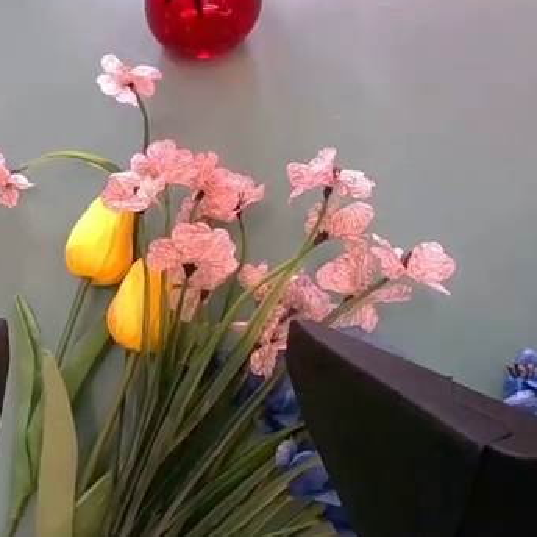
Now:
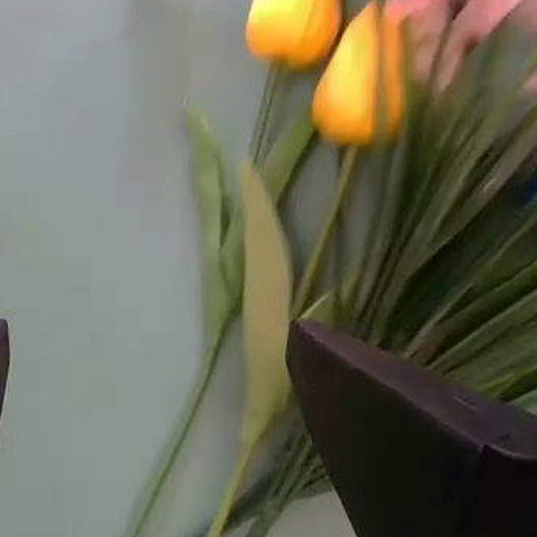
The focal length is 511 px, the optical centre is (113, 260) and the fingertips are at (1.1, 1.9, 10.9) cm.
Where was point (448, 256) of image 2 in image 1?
[188, 447]
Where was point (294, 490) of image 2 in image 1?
out of view
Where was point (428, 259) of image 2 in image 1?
[173, 450]
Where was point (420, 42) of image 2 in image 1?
[172, 288]
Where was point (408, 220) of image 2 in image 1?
[160, 416]
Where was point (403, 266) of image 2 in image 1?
[155, 453]
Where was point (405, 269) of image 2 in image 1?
[156, 456]
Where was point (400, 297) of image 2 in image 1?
[153, 479]
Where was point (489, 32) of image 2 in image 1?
[214, 288]
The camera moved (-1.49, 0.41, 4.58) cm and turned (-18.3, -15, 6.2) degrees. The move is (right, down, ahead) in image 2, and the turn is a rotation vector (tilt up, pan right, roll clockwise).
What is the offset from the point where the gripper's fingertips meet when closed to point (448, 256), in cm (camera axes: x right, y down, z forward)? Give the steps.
Same point in image 1: (188, 447)
Lens distortion: small
Without the rotation = (188, 447) rotated by (18.3, 15, -6.2) degrees = (337, 266)
Parallax in x = 337 - 448 = -111 px
Pixels from centre = 337 - 113 = 224 px
Depth = (focal length * move right - pixels from centre * move ahead) / parallax = (511 * (-1.49) - 224 * 4.58) / (-111) = (-761.39 - 1025.92) / (-111) = -1787.31 / (-111) = 16.1 cm
Right of the camera = (x - centre x) * depth / focal length = (448 - 113) * 16.1 / 511 = 10.6 cm
Down from the camera = (y - centre y) * depth / focal length = (256 - 260) * 16.1 / 511 = -0.1 cm
Offset = (right, down, depth) - fingertips = (10.6, -0.1, 16.1) - (1.1, 1.9, 10.9) = (9.5, -2.0, 5.2) cm
Between the fingers? no
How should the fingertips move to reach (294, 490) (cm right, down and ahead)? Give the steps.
Same point in image 1: out of view, so can't triangulate
Estimated depth: about 18.8 cm
Right of the camera = (x - centre x) * depth / focal length = (294 - 113) * 18.8 / 511 = 6.7 cm
Down from the camera = (y - centre y) * depth / focal length = (490 - 260) * 18.8 / 511 = 8.5 cm
Offset = (right, down, depth) - fingertips = (6.7, 8.5, 18.8) - (1.1, 1.9, 10.9) = (5.6, 6.6, 7.9) cm
Between the fingers? no
